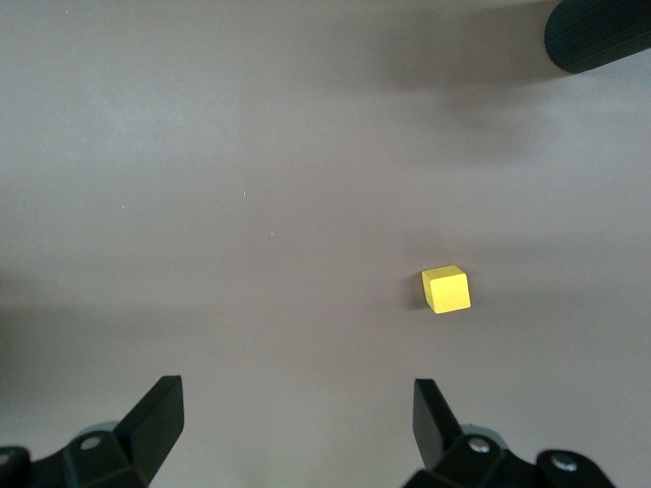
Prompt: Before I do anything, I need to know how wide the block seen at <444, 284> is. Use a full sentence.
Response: The block seen at <444, 284> measures 5.6 cm across.

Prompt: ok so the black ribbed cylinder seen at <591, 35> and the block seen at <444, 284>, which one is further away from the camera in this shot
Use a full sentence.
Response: Of the two, the black ribbed cylinder seen at <591, 35> and the block seen at <444, 284>, the farther is the block.

